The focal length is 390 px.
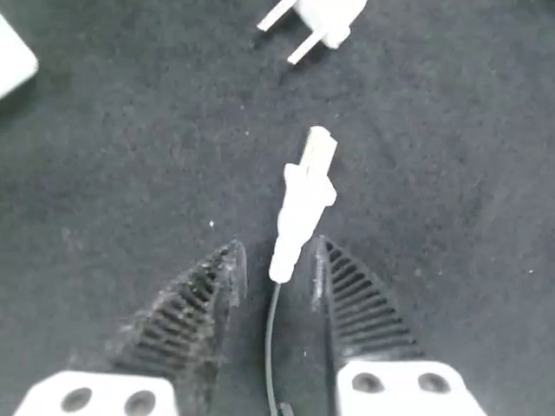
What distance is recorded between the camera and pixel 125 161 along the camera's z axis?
0.405 ft

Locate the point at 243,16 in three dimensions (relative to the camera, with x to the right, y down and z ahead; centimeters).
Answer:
(-0.9, -5.7, 12.1)

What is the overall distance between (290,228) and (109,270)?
0.201 ft

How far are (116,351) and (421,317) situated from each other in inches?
4.77

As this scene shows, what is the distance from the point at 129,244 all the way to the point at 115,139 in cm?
3.4

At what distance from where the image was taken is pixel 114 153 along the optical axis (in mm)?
122

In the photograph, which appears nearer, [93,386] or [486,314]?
[93,386]

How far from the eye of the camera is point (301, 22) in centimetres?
12.4

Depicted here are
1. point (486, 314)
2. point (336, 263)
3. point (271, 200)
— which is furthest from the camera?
point (486, 314)

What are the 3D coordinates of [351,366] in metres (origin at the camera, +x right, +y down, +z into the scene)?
(0.016, 0.032, 0.078)

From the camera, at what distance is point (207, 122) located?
126mm

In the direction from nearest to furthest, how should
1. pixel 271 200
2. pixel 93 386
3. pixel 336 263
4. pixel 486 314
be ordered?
pixel 93 386 → pixel 336 263 → pixel 271 200 → pixel 486 314

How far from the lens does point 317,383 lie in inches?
6.16

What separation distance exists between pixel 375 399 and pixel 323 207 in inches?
2.93

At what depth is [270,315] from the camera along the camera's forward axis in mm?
144

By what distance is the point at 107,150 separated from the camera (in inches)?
4.80

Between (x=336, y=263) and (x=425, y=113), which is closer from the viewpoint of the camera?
(x=336, y=263)

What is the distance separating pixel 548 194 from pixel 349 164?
0.282 feet

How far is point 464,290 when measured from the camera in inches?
6.31

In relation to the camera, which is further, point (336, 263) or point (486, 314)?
point (486, 314)

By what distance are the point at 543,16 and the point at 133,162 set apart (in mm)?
151

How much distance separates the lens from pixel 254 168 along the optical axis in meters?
0.132

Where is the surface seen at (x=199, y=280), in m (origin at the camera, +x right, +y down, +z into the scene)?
(-0.020, 0.021, 0.107)
